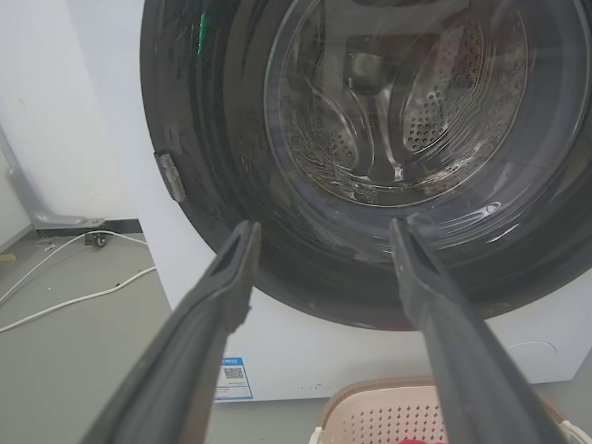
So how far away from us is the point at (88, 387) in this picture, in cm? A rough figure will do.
67 cm or so.
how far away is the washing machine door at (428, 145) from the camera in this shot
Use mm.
It's about 384 mm away.
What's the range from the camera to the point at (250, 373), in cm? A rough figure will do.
I'd estimate 52 cm.
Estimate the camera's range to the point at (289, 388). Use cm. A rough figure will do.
It's 54 cm away.
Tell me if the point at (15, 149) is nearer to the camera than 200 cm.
yes
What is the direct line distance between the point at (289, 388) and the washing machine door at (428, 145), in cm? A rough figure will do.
They're about 42 cm apart.
